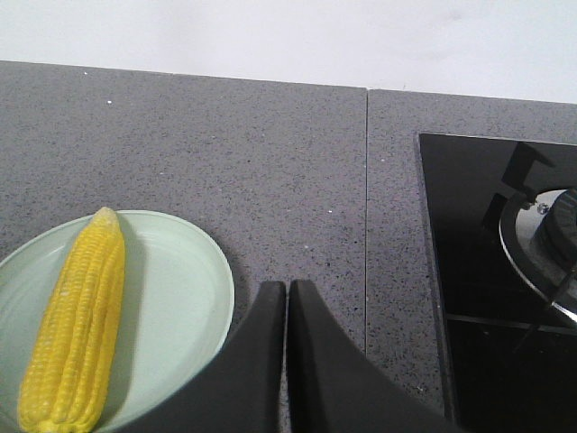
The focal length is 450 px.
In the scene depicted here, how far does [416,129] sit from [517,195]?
5.74 inches

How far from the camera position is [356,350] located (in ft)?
0.274

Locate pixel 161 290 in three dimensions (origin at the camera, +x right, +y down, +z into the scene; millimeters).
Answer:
(-100, 73, 362)

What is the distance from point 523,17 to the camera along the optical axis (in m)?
0.520

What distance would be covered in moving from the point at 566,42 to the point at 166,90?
503mm

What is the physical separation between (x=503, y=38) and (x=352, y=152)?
0.234 metres

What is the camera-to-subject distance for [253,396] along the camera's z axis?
6.7cm

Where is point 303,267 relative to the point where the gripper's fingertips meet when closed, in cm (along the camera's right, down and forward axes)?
(1.5, 2.8, 26.6)

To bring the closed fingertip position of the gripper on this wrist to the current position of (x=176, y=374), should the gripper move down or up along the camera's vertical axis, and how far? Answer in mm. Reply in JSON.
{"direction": "down", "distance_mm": 89}

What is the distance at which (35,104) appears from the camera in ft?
1.948

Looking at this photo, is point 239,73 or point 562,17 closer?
point 562,17

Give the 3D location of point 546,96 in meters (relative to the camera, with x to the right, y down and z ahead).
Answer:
(0.337, -0.134, 0.581)

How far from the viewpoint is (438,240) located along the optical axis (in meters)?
0.402

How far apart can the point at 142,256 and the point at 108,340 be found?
0.321 ft

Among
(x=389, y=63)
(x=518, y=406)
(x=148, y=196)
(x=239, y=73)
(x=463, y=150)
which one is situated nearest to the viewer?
(x=518, y=406)

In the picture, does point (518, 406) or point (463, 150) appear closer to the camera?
point (518, 406)

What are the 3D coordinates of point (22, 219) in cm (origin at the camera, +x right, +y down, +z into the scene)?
(-25.4, 1.9, 43.6)

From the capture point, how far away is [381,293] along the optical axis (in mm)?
365

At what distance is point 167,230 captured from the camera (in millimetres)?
395

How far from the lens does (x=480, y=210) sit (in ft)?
1.409

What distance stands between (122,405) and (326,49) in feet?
1.532

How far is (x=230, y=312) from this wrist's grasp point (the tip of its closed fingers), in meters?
0.211

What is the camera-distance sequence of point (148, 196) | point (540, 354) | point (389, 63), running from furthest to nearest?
1. point (389, 63)
2. point (148, 196)
3. point (540, 354)

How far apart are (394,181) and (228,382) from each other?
0.418 m

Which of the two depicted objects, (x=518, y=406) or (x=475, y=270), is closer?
(x=518, y=406)

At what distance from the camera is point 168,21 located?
0.591 meters

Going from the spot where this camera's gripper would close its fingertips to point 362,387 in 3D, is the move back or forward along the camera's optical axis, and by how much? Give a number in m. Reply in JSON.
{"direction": "back", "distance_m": 0.050}
